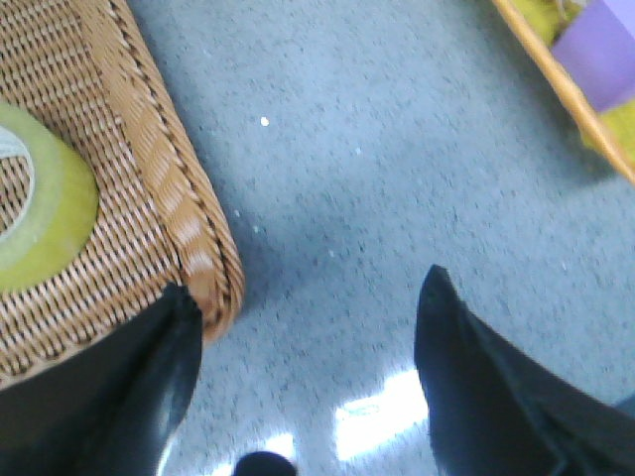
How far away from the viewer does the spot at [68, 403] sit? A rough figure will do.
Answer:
Maybe 7 cm.
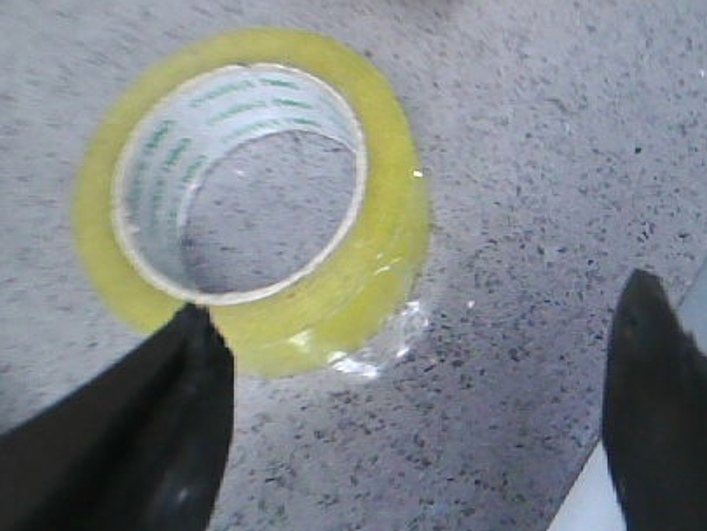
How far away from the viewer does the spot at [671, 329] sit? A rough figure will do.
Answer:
Maybe 10 cm.
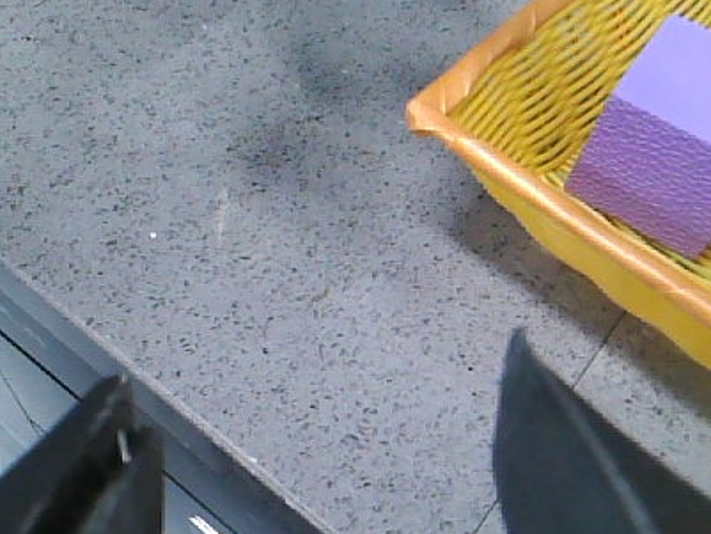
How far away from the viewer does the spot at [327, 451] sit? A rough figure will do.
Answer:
Maybe 33 cm.
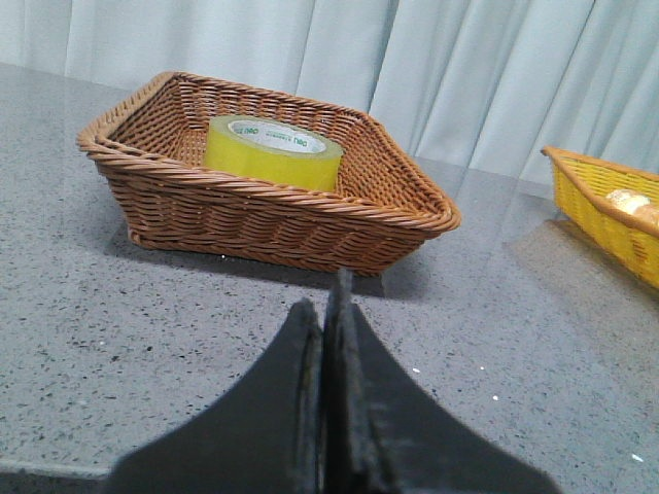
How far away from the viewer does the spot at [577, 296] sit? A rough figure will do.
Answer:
Maybe 43 cm.
